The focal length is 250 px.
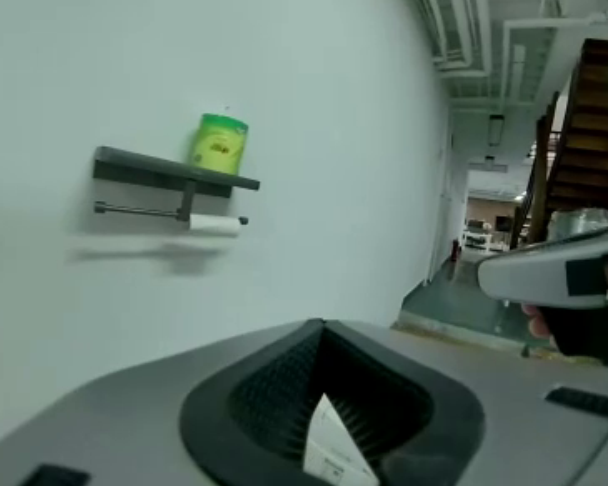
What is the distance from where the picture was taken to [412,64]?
4.210 feet

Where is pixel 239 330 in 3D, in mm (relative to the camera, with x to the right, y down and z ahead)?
(-174, 238, 669)

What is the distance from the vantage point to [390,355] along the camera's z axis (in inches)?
3.05

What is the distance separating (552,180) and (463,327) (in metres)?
2.328

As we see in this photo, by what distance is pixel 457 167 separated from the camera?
9.345ft

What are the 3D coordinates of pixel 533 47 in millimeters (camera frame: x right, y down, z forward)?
(2171, -1765, 1367)

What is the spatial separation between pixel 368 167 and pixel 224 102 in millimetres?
741

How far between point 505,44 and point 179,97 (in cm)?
245.5

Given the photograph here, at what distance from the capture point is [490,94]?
2201 mm

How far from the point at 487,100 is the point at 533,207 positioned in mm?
1502

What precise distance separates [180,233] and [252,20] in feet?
1.692

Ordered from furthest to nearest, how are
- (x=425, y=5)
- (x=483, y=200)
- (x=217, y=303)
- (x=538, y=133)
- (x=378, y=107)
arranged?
(x=483, y=200) > (x=538, y=133) > (x=425, y=5) > (x=378, y=107) > (x=217, y=303)

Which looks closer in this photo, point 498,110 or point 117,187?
point 117,187

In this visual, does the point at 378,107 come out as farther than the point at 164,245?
Yes

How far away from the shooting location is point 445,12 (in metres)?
1.331

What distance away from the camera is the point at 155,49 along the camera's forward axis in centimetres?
33.4

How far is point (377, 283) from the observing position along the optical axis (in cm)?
139.7

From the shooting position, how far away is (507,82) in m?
1.838

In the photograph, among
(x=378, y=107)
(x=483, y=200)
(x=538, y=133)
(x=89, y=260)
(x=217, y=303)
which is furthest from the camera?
(x=483, y=200)

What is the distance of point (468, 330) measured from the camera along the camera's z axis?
1.740m

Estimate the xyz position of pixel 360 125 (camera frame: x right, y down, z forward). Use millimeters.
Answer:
(228, -474, 928)

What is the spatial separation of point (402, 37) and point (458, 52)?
1.124 meters

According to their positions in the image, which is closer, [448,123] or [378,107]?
[378,107]
